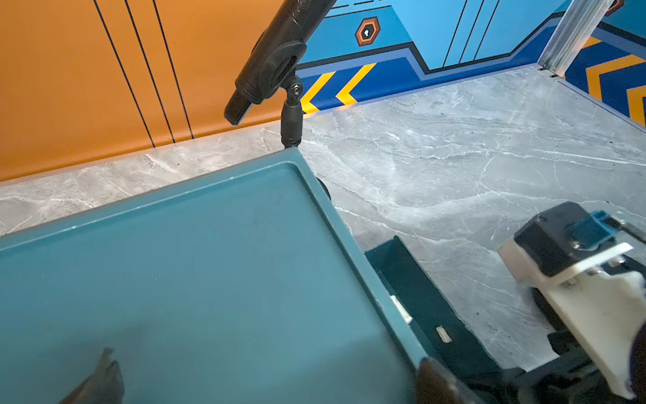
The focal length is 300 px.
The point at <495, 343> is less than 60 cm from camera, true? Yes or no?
Yes
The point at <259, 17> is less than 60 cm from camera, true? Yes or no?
Yes
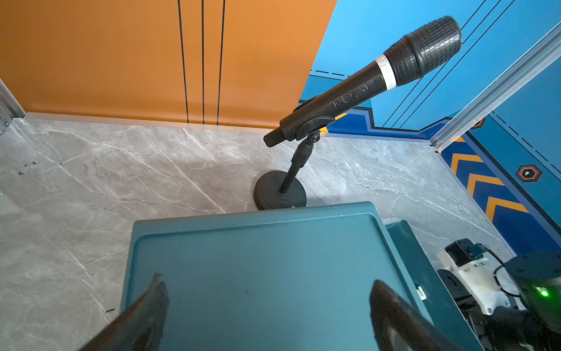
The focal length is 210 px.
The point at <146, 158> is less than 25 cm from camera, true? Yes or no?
No
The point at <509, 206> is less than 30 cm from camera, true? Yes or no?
No
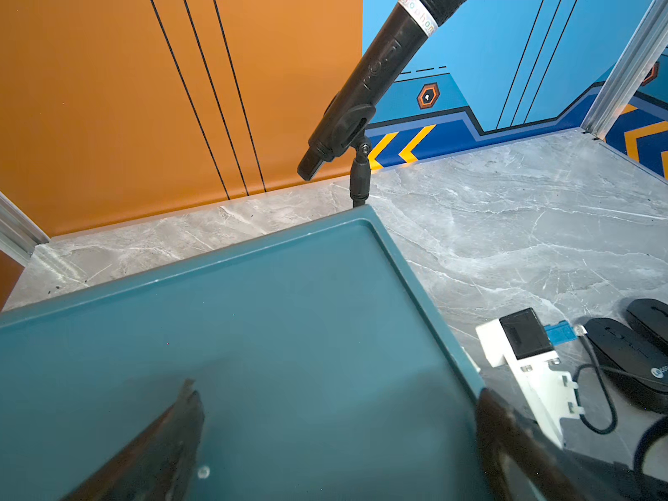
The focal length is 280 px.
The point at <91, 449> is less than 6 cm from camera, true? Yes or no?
No
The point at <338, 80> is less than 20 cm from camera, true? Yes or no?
No
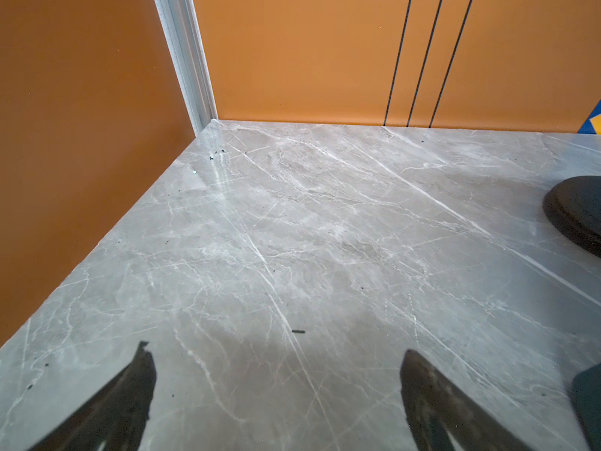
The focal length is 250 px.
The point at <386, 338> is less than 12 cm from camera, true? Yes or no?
No
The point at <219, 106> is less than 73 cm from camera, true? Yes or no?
Yes
